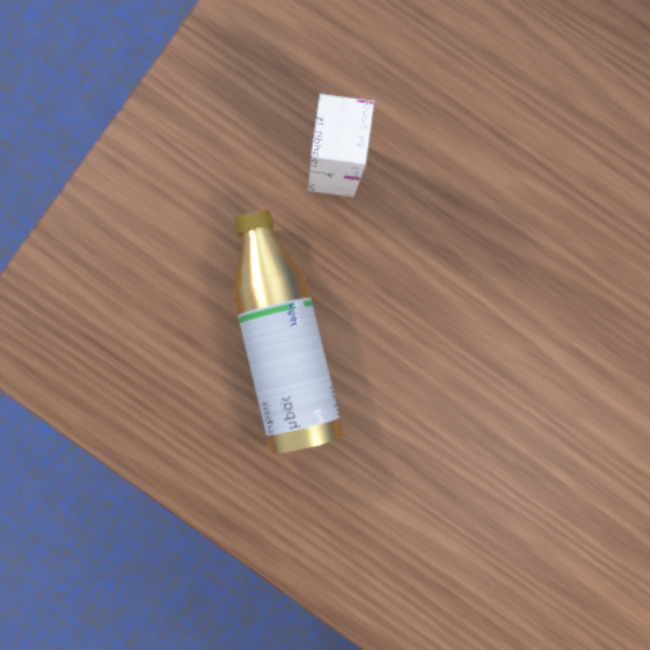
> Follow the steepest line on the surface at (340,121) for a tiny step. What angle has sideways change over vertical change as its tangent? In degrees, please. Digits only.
90
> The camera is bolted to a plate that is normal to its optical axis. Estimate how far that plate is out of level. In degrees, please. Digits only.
3
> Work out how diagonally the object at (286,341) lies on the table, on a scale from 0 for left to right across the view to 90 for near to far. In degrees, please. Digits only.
76
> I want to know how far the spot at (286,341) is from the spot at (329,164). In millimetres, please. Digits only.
140
